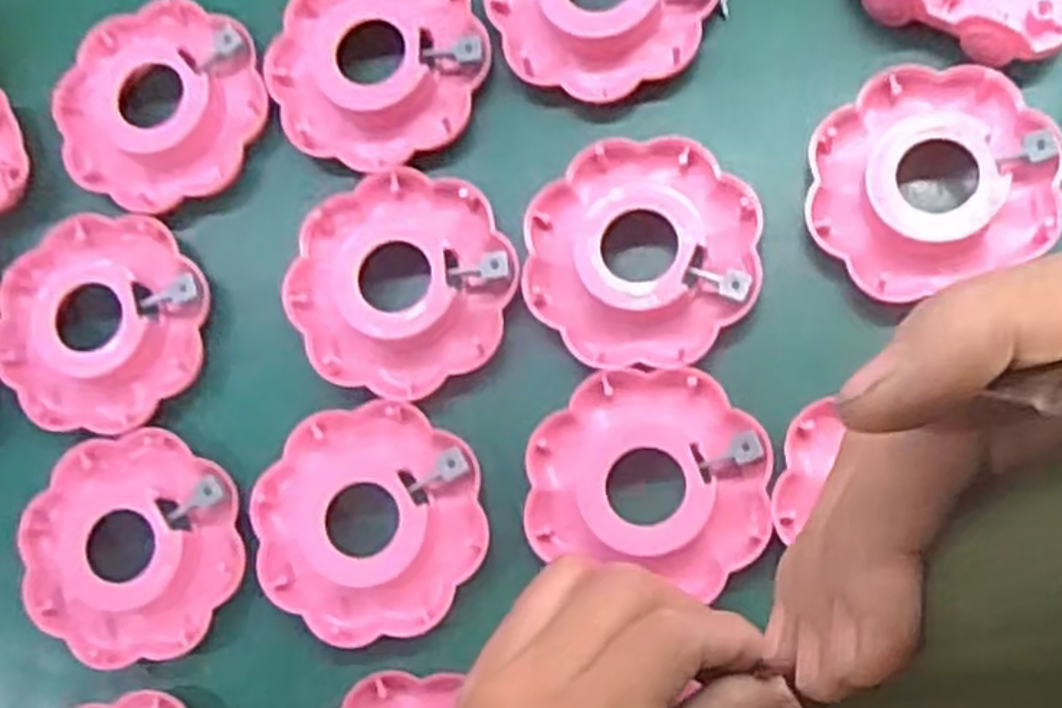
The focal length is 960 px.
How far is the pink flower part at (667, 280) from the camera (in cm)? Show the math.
Opposite edges: (523, 266), (763, 266)
Actual size ≈ 8.6 cm
Size in the image = 763 − 523 = 240 px
Depth = focal length × actual size / size in the image = 960 × 8.6 / 240 = 34.4 cm
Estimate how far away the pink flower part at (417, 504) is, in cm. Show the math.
Opposite edges: (368, 402), (368, 646)
Actual size ≈ 8.8 cm
Size in the image = 646 − 402 = 244 px
Depth = focal length × actual size / size in the image = 960 × 8.8 / 244 = 34.6 cm
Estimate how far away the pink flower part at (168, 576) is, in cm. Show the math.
Opposite edges: (130, 432), (130, 666)
Actual size ≈ 8.7 cm
Size in the image = 666 − 432 = 234 px
Depth = focal length × actual size / size in the image = 960 × 8.7 / 234 = 35.7 cm
